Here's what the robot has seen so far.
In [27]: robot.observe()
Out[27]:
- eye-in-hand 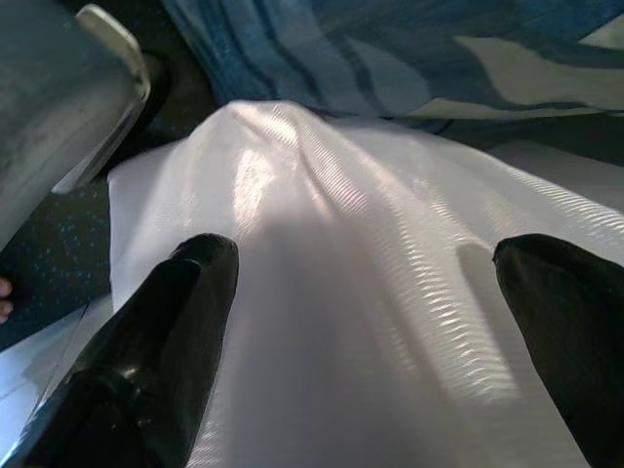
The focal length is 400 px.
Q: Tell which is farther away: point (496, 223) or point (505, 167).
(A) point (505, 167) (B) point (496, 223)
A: A
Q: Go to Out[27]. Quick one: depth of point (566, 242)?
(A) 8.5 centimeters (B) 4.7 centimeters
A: A
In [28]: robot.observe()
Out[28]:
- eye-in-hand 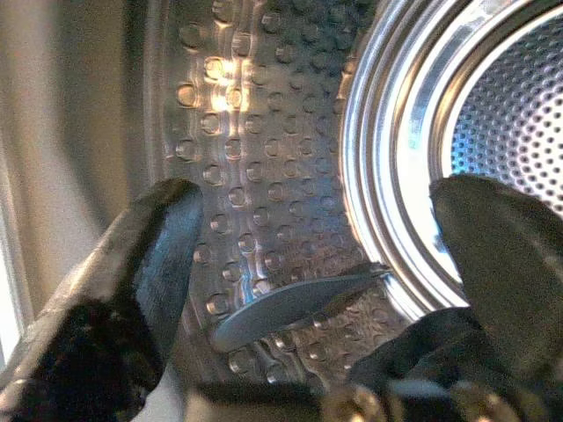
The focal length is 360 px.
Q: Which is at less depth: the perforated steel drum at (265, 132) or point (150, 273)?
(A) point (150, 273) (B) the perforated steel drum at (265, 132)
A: A
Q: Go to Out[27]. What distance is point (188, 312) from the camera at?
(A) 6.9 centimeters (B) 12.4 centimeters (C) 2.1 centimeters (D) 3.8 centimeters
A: A
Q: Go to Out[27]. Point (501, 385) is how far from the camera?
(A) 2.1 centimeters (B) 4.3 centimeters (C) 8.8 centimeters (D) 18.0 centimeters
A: C
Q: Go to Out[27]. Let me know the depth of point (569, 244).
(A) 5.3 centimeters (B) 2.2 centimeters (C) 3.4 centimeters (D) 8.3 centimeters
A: D
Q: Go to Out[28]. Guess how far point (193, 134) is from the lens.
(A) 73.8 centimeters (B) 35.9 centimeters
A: B
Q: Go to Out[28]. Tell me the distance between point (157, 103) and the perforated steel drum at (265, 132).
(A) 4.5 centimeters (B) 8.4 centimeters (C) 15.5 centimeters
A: C
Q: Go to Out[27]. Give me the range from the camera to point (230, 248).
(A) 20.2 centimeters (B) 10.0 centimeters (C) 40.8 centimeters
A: B
